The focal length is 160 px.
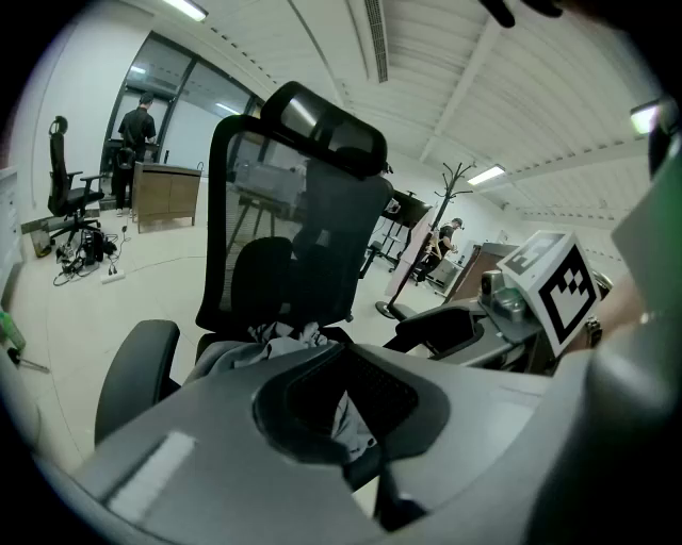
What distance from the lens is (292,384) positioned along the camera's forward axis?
57 mm

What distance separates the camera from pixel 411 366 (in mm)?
65

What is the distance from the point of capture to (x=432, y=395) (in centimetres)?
4.5

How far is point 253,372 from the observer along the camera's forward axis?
0.059 meters

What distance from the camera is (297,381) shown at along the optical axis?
0.198 feet

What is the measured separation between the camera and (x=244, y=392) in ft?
0.149

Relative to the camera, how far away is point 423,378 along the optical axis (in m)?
0.055

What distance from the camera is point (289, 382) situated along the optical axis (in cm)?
5.7
